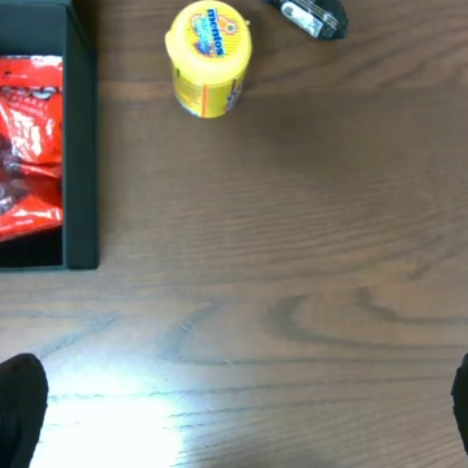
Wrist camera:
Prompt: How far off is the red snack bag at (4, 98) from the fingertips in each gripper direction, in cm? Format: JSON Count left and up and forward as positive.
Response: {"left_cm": 17.9, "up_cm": 3.3, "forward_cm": 24.5}

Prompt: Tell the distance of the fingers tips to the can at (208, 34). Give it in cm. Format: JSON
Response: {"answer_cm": 24.9}

